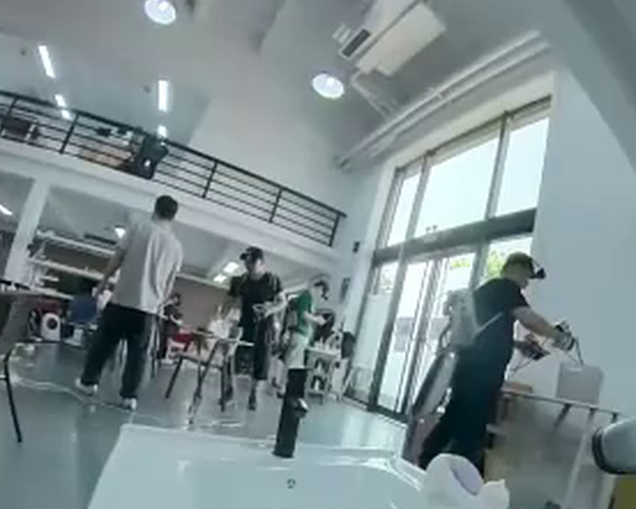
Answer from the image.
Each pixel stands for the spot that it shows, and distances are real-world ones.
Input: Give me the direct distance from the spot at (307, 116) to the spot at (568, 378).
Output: 6.63 m
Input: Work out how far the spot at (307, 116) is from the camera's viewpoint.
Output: 7.08 m
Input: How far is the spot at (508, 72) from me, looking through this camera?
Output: 4.03 m
